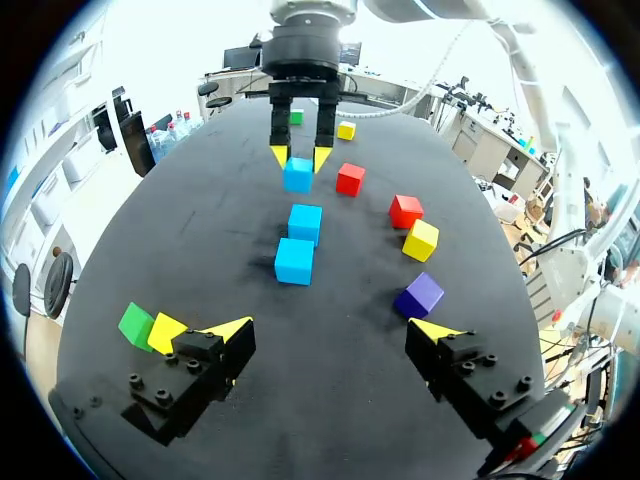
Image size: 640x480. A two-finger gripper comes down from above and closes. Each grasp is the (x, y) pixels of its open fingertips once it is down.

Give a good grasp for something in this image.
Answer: [[397, 235], [436, 254]]

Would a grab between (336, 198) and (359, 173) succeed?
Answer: Yes

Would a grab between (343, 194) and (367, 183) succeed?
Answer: Yes

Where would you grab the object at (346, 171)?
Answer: [[331, 178], [367, 190]]

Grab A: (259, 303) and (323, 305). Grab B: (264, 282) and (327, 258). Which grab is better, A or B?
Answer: B

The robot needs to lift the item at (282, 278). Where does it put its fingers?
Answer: [[267, 265], [322, 270]]

